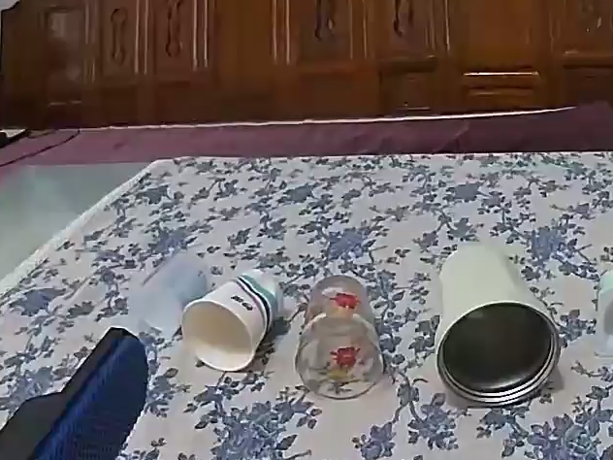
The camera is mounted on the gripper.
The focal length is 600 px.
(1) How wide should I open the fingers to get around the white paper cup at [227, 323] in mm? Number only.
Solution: 63
